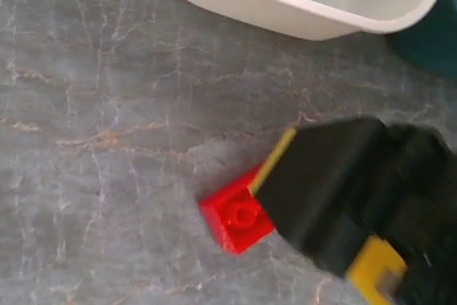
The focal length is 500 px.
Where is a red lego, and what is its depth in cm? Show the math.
Pixel: (234, 216)
Edges: (227, 184), (261, 238)
Size in pixels = √((261 - 227)² + (238 - 184)²) = 64 px
Actual size ≈ 3.6 cm
Depth = focal length × actual size / size in pixels = 500 × 3.6 / 64 = 28.1 cm
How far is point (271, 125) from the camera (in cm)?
30.6
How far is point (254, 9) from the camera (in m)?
0.262
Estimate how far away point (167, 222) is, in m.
0.281
